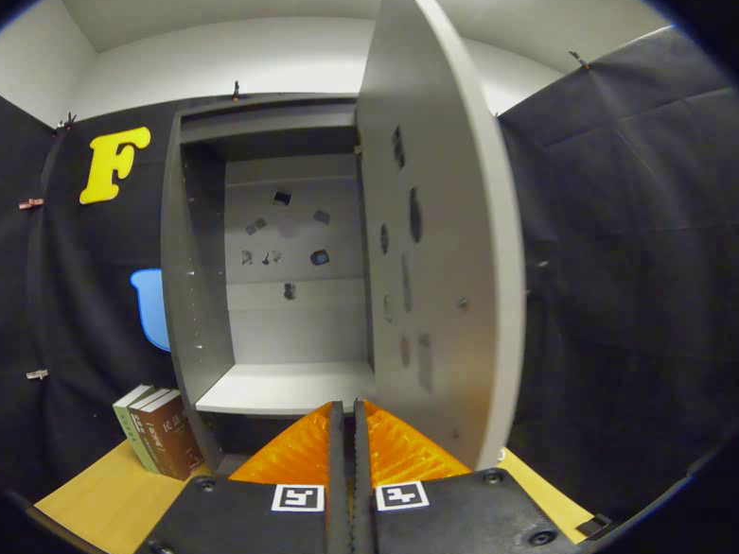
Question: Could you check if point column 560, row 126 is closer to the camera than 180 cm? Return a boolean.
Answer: True

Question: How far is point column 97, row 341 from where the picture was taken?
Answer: 59.3 cm

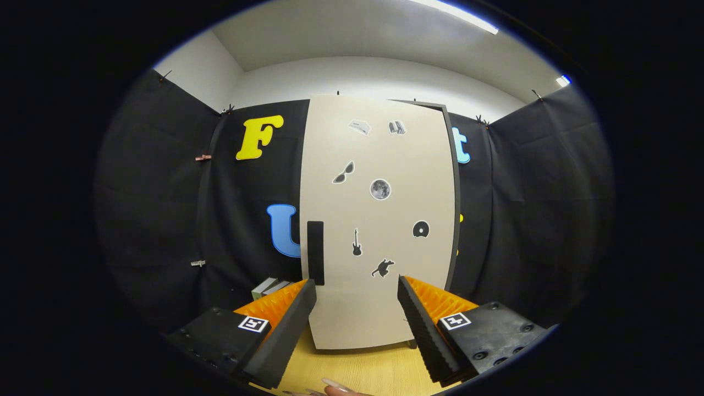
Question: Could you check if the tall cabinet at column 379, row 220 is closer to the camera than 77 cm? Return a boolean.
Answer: True

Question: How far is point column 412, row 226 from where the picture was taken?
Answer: 37.9 cm

